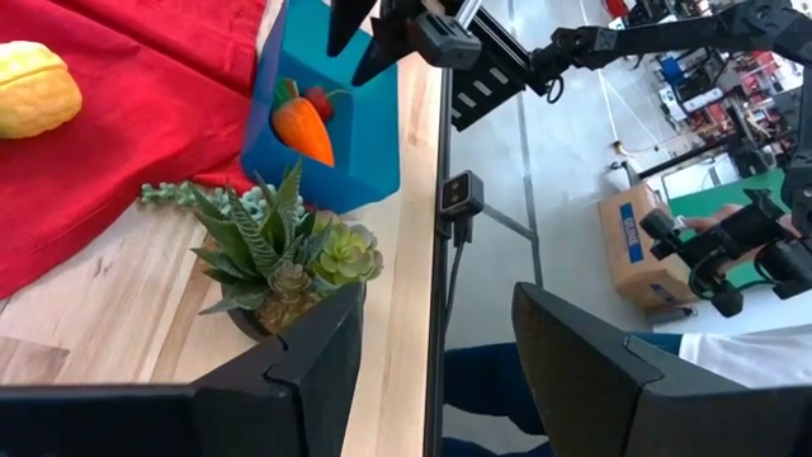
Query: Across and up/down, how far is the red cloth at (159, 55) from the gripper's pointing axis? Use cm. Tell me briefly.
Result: Go 21.1 cm to the left and 7.7 cm up.
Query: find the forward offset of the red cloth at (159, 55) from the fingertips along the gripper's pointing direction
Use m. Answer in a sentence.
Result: The along-axis distance from the fingertips to the red cloth at (159, 55) works out to 0.258 m.
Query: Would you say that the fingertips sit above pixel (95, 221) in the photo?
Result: No.
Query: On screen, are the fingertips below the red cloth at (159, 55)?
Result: Yes.
